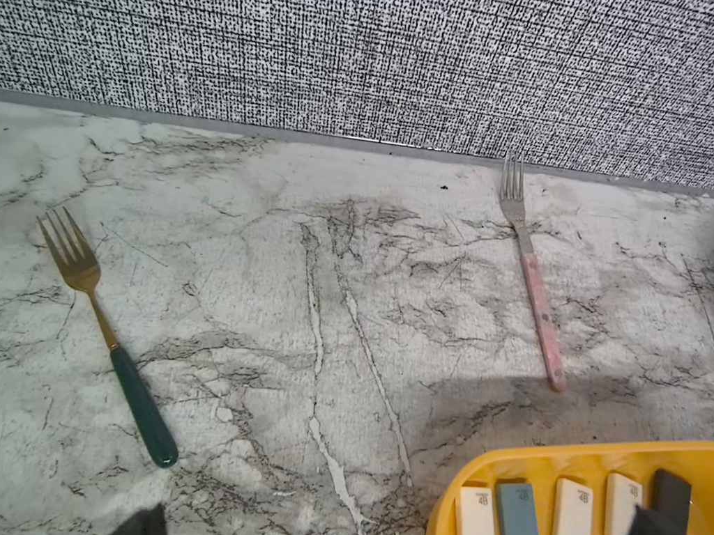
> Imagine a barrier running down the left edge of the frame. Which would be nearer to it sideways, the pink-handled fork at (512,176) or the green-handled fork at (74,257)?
the green-handled fork
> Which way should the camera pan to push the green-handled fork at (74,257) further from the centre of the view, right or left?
right
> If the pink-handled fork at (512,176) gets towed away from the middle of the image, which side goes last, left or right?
left
